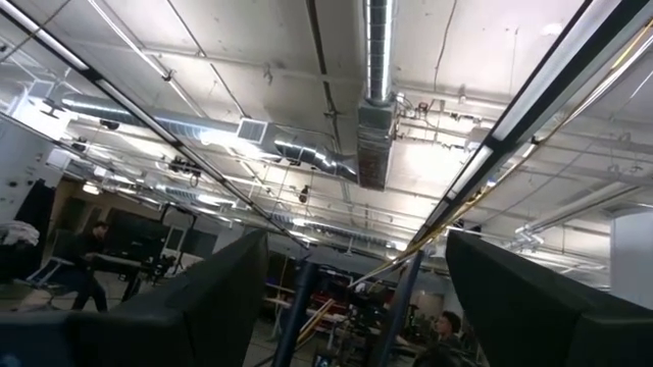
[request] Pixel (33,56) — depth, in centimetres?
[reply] 348.1
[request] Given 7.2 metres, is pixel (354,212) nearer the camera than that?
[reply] yes
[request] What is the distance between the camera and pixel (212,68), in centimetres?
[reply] 315.1
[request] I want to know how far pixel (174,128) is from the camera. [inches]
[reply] 142.0
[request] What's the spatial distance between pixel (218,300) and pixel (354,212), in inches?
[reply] 190.9
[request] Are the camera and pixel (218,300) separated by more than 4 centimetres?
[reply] yes
